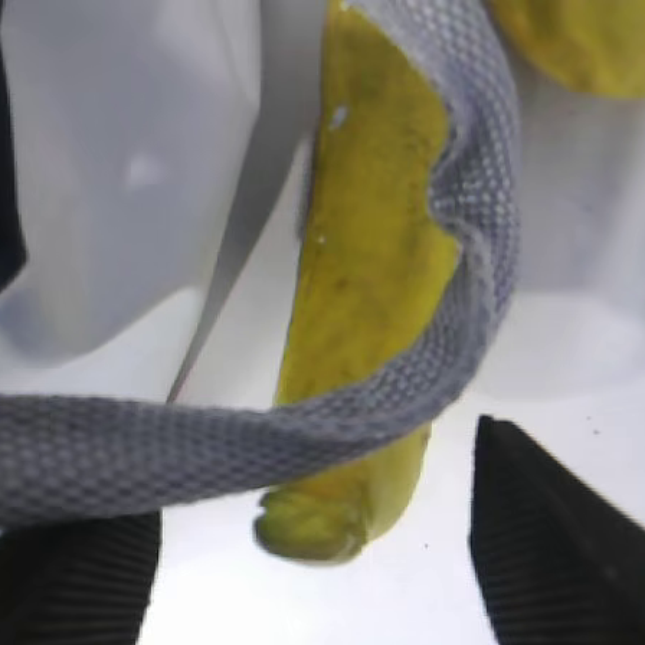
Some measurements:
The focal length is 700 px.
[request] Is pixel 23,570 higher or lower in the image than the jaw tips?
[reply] lower
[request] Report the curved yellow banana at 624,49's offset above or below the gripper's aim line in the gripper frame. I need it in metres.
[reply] up by 0.06 metres
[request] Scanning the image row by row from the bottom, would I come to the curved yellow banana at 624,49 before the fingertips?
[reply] no
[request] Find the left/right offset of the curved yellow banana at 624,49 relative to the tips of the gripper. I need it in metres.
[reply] right by 0.07 metres
